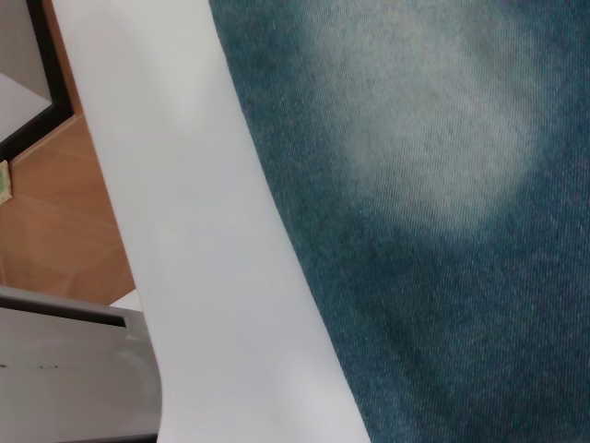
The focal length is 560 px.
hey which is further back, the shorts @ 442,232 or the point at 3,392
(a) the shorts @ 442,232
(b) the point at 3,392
b
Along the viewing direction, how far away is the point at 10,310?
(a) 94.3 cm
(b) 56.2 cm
b
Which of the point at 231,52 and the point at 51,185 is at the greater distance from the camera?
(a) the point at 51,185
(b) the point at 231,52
a
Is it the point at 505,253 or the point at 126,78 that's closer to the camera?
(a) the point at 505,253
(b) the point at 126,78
a
